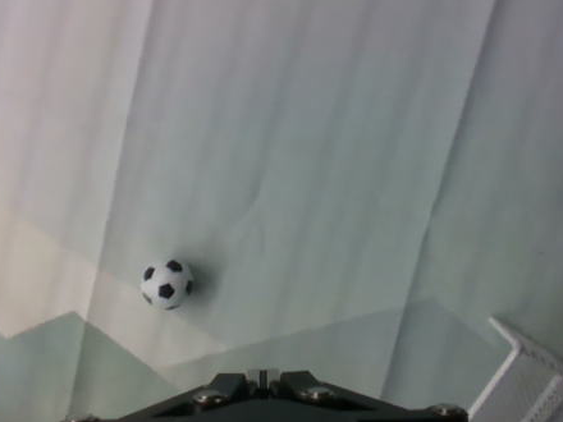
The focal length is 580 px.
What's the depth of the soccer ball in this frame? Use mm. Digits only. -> 390
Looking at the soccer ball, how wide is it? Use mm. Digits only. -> 36
